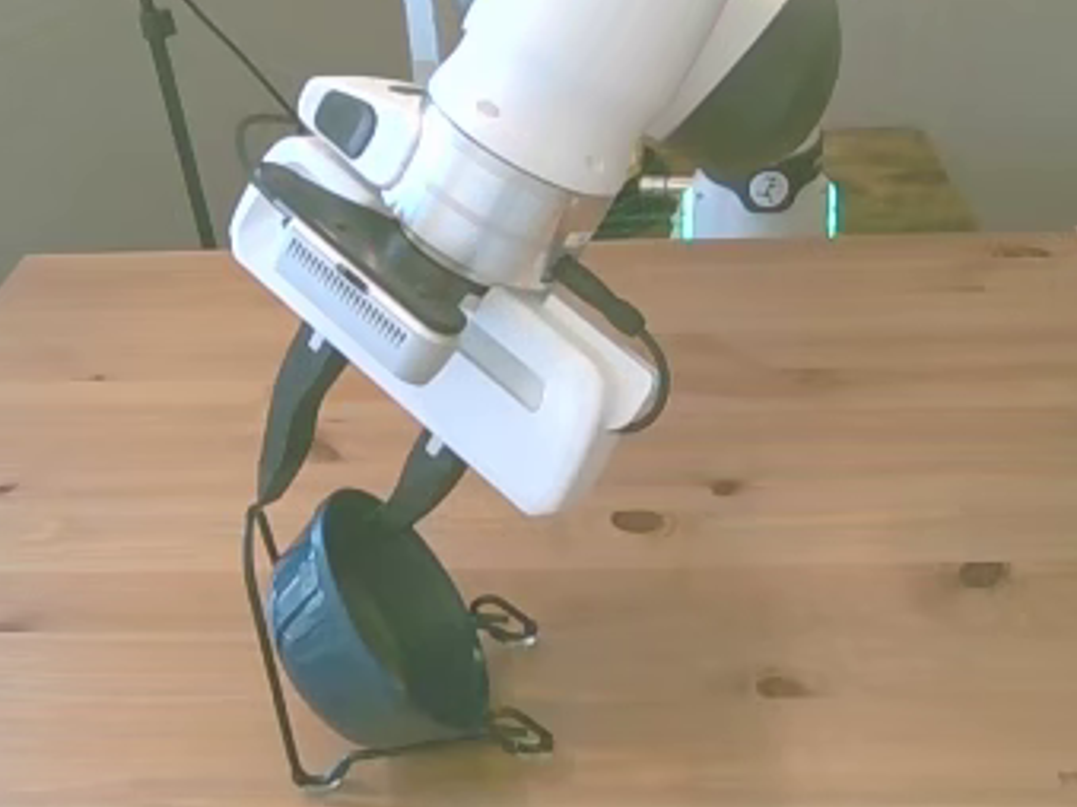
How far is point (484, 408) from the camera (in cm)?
50.5
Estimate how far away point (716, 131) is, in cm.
54.7
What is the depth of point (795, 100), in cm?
53.7
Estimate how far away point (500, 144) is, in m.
0.458
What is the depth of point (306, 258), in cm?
53.9
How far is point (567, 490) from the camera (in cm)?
49.4
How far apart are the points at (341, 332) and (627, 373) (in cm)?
13.1
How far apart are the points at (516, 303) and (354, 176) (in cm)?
8.7
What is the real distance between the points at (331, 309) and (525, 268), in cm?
10.1
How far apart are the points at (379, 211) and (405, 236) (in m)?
0.020
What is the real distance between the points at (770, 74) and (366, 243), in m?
0.186
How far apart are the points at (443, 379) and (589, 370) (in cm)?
6.8
